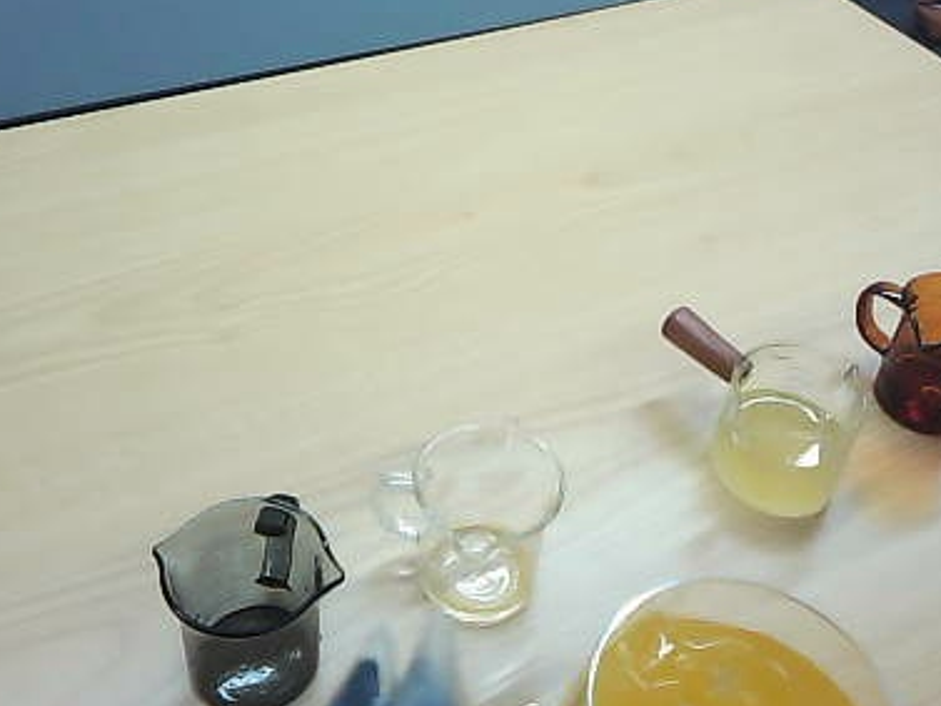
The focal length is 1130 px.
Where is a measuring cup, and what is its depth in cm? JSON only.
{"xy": [248, 570], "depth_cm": 44.6}
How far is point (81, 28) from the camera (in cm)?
190.3
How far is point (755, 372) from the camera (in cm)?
57.0
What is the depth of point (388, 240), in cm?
65.5
